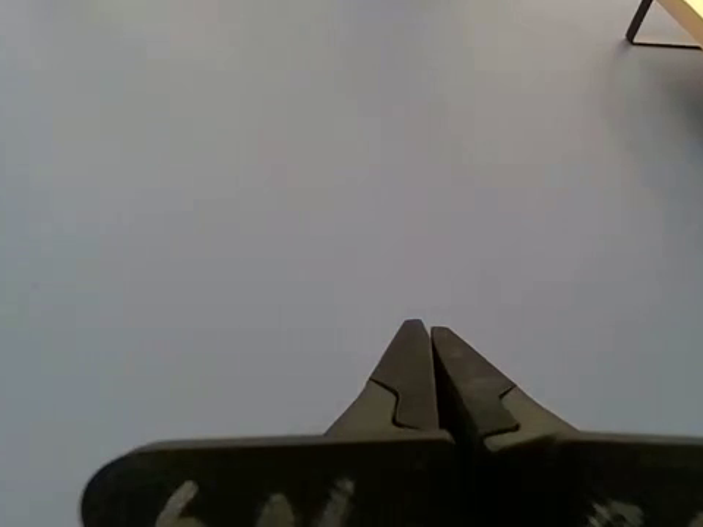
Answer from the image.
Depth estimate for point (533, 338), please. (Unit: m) 0.19 meters
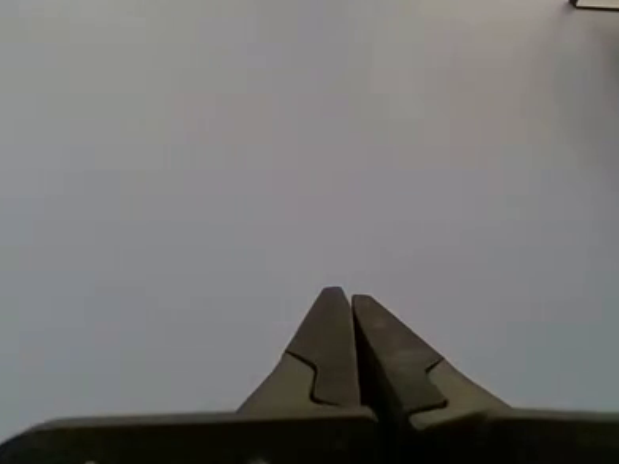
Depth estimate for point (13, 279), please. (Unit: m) 0.19 meters
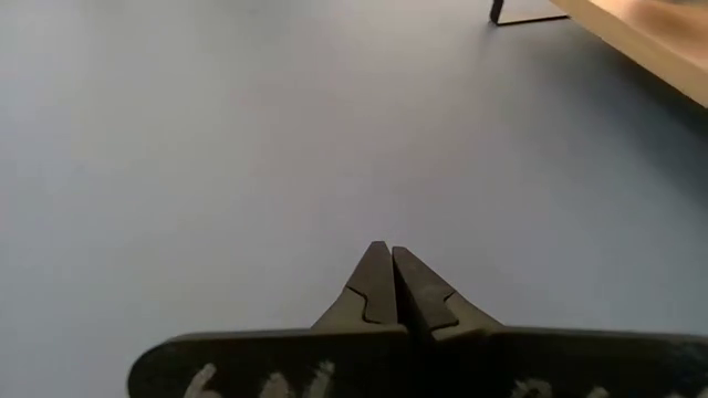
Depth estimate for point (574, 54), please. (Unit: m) 0.26 meters
